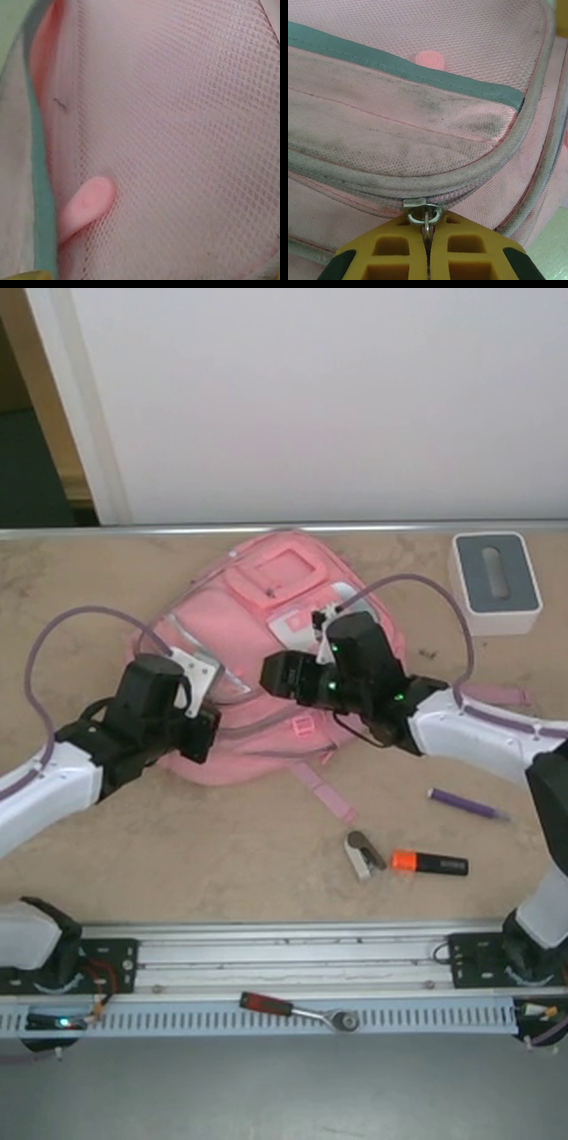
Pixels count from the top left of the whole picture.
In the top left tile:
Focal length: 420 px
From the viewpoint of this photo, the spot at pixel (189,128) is 134 mm away.
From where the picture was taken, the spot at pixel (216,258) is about 111 mm away.
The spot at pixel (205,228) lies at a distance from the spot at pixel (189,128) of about 33 mm.
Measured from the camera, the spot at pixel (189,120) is 135 mm away.
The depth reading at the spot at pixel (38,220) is 153 mm.
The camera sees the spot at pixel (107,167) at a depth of 154 mm.
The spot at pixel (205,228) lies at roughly 117 mm from the camera.
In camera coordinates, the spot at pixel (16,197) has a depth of 173 mm.
